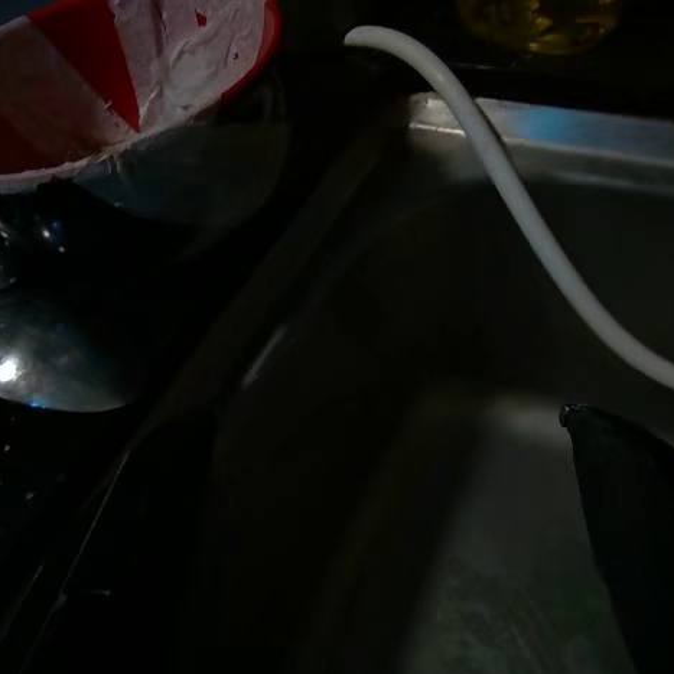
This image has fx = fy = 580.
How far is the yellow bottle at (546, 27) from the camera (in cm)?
27.4
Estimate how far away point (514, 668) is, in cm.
32.2
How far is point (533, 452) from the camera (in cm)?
38.4
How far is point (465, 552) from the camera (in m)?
0.362
